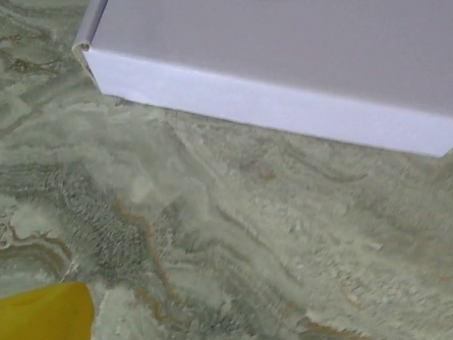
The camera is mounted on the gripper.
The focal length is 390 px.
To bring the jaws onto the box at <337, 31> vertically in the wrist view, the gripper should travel 46 mm up.
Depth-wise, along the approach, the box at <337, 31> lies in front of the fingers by 139 mm.
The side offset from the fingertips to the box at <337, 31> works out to 28 mm right.
